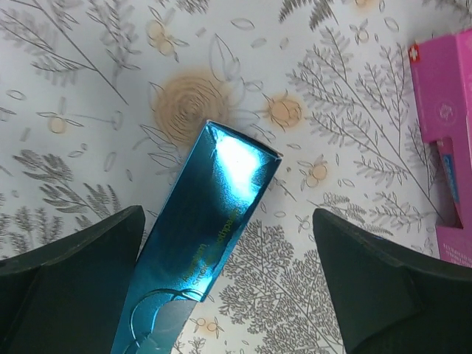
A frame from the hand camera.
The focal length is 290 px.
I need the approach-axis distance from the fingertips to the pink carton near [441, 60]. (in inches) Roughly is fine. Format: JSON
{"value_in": 3}
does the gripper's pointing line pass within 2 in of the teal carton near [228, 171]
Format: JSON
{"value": true}
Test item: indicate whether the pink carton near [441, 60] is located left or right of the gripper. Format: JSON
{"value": "right"}
